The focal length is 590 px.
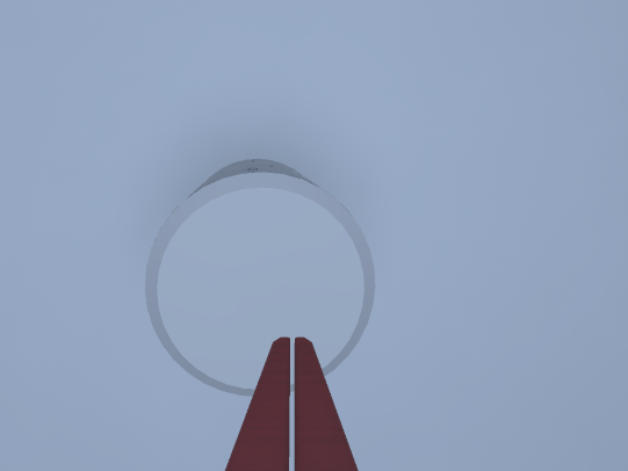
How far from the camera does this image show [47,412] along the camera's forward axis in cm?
28.9

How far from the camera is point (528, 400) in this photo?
0.315 m

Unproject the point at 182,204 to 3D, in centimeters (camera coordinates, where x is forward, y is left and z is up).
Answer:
(16.3, 3.7, 0.9)

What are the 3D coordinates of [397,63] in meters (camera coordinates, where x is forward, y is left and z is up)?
(0.279, -0.040, 0.082)

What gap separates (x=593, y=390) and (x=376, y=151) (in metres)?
0.172

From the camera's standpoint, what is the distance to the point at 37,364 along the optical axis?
285 mm

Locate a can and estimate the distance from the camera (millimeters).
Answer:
[258, 275], 164 millimeters

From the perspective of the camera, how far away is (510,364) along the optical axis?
1.019 ft

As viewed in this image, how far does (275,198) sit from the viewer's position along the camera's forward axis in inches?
6.36

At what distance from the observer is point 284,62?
27.4 centimetres

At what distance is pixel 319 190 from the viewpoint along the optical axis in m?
0.166

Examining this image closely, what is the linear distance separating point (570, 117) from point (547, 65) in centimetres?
2.8

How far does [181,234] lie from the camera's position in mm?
160
